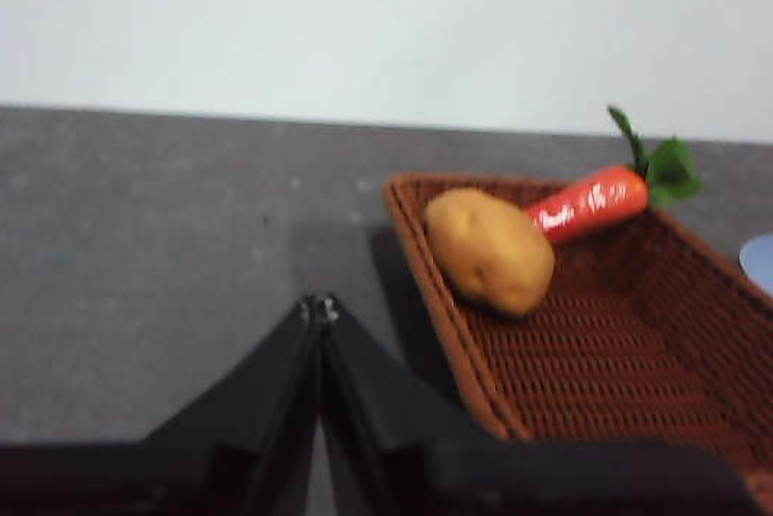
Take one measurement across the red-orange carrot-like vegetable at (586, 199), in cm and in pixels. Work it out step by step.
True size ~ 3.5 cm
Endpoints: (578, 180), (599, 227)
Size in the image = sqrt((599 - 578)**2 + (227 - 180)**2) = 51 px
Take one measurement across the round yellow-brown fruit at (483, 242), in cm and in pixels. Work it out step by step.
True size ~ 8.9 cm
Endpoints: (440, 195), (538, 302)
Size in the image = sqrt((538 - 440)**2 + (302 - 195)**2) = 145 px
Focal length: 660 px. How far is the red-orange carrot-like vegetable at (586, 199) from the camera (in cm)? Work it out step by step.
Distance = focal length * true size / size in the image = 660 * 3.5 / 51 = 45.3 cm
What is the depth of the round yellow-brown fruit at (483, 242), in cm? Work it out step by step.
Distance = focal length * true size / size in the image = 660 * 8.9 / 145 = 40.5 cm
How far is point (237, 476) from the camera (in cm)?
6.5
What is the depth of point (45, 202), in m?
0.524
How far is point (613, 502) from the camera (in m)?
0.052
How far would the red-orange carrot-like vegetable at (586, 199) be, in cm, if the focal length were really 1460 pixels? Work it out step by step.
Distance = focal length * true size / size in the image = 1460 * 3.5 / 51 = 100.2 cm
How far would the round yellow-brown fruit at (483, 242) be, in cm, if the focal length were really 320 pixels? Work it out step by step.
Distance = focal length * true size / size in the image = 320 * 8.9 / 145 = 19.6 cm
